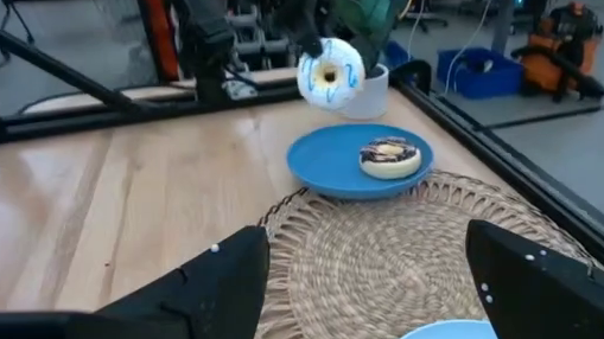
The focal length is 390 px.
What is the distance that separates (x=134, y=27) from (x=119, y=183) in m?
2.427

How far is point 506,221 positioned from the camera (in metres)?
0.436

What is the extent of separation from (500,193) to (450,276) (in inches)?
6.48

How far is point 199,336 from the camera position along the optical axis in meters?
0.063

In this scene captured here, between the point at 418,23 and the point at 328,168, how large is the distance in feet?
12.452

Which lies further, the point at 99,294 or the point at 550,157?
the point at 550,157

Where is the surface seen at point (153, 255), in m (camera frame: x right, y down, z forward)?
(-0.162, 0.095, 0.436)

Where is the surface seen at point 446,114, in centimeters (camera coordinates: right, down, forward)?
(25.1, -9.5, 64.5)

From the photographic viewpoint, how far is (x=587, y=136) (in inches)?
86.46

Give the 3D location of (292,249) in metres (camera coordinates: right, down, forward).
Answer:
(-0.009, 0.087, 0.418)

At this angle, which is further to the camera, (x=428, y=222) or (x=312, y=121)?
(x=312, y=121)

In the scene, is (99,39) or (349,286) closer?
(349,286)

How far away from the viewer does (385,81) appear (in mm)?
657

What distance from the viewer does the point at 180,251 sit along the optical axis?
0.436m

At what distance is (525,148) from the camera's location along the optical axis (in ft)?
6.998

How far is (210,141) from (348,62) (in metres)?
0.302

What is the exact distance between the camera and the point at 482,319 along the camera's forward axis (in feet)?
1.080

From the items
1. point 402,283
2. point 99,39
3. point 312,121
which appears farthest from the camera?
point 99,39

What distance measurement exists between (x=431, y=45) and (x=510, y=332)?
364.4 cm

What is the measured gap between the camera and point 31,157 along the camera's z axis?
25.20 inches

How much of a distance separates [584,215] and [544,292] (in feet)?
1.446

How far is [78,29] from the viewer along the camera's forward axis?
4.245 meters

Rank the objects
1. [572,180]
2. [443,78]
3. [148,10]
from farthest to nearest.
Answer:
[443,78]
[148,10]
[572,180]
